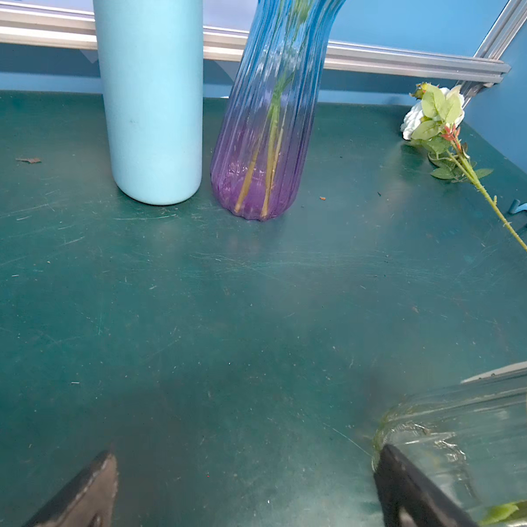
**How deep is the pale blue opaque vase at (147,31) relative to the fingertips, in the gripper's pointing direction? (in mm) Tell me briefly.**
Roughly 196mm ahead of the tips.

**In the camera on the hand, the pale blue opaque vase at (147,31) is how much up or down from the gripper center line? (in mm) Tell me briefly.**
Shift 141mm up to line up.

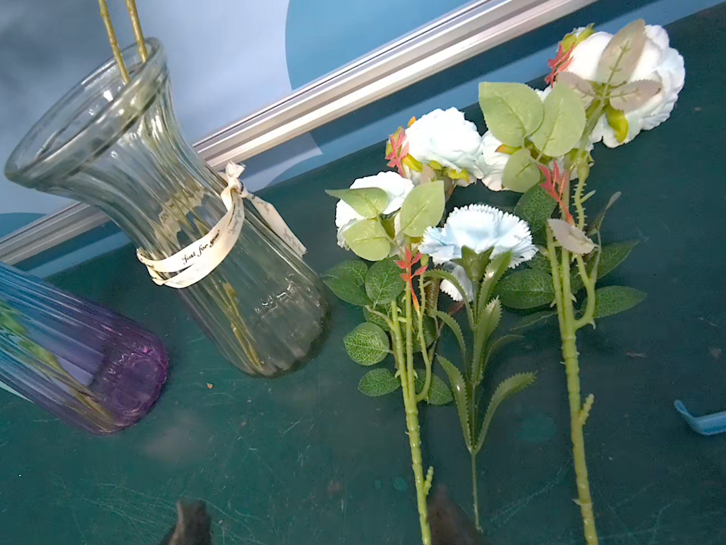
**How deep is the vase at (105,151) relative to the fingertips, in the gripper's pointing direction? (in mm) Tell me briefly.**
Roughly 131mm ahead of the tips.

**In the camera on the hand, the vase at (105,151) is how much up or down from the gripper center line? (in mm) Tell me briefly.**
Shift 74mm up to line up.

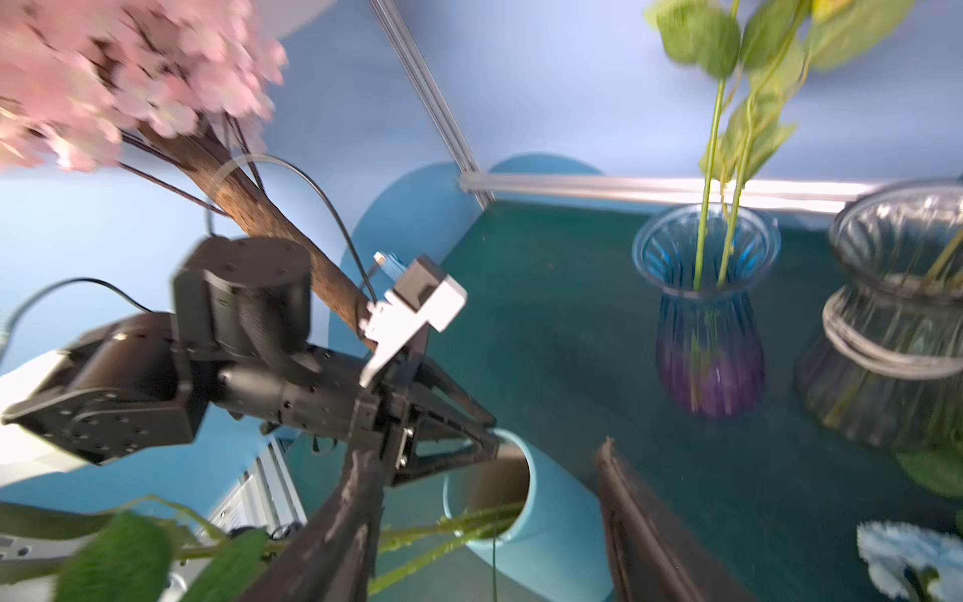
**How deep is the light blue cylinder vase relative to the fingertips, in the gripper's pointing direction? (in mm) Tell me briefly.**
Roughly 80mm ahead of the tips.

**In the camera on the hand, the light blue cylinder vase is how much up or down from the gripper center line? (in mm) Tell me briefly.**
Shift 189mm down to line up.

